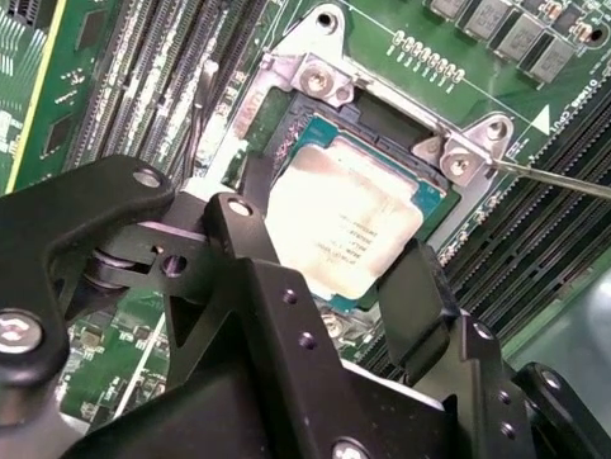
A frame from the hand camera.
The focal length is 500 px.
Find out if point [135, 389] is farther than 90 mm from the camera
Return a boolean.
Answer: True
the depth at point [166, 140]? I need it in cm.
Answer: Approximately 14.8 cm.
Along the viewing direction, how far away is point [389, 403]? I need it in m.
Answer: Approximately 0.087 m.
